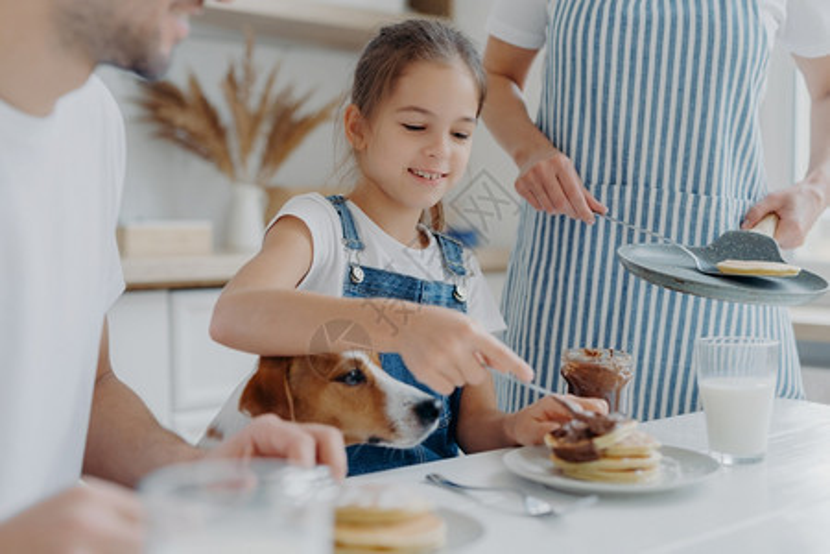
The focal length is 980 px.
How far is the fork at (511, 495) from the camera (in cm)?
88.8
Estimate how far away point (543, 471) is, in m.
0.979
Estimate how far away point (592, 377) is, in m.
1.183
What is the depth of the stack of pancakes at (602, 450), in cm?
93.4
